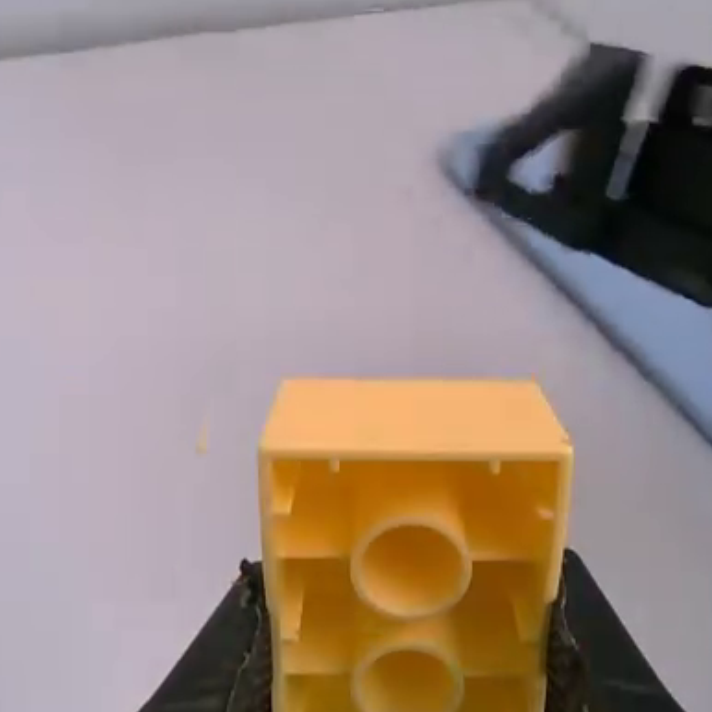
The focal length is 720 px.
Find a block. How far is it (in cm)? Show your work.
Position in the image: (410, 576)
Edge pixels: (266, 579), (557, 579)
Size in pixels = 557 - 266 = 291 px
Physical size ≈ 3.2 cm
Distance from the camera = focal length * physical size / size in pixels = 720 * 3.2 / 291 = 7.9 cm
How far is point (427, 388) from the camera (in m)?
0.097
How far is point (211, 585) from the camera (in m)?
0.309
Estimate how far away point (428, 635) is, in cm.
7.2
